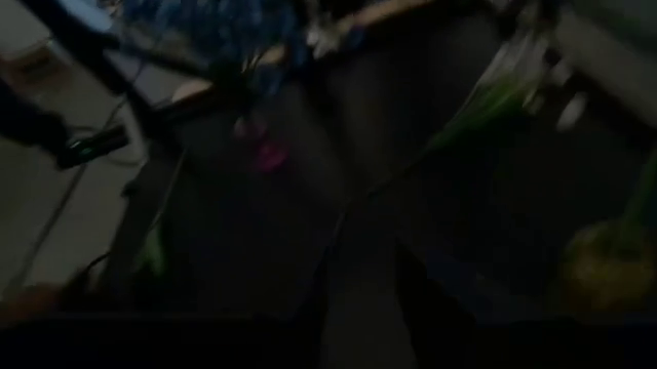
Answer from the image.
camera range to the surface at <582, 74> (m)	0.414
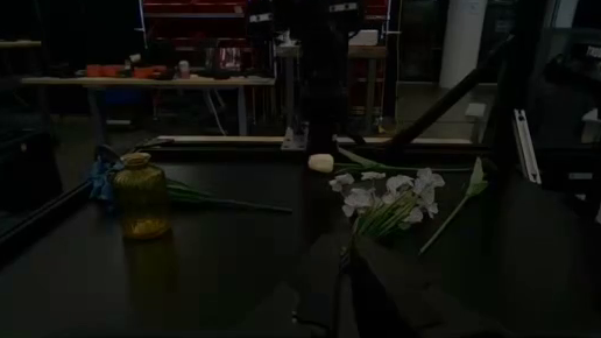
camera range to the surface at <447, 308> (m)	0.062
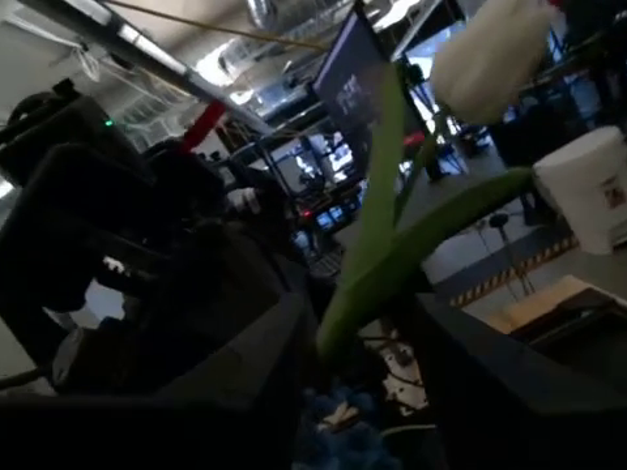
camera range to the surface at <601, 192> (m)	2.202
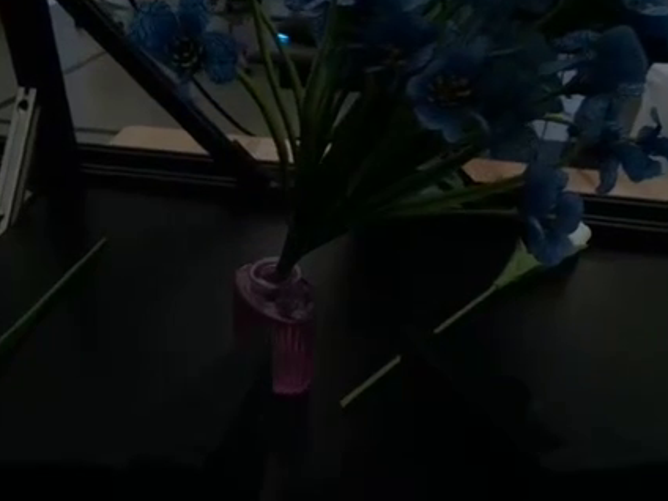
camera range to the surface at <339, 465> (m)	0.301
